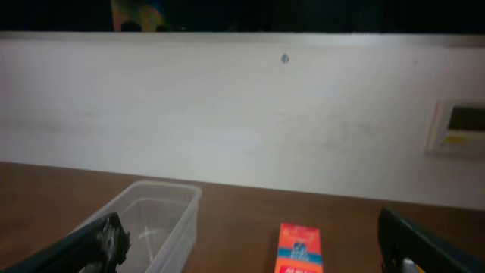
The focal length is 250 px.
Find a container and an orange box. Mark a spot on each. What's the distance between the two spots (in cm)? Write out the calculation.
Container: pixel (155, 205), depth ≈ 46.1 cm
Orange box: pixel (298, 258), depth ≈ 36.9 cm
Difference across the image ≈ 25.3 cm
Depth difference = 46.1 − 36.9 = 9.2 cm
Total distance = √(difference across the image² + depth difference²) = √(25.3² + 9.2²) = 26.9 cm
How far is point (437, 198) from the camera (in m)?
0.593
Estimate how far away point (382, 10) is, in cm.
52.4
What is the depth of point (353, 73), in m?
0.547
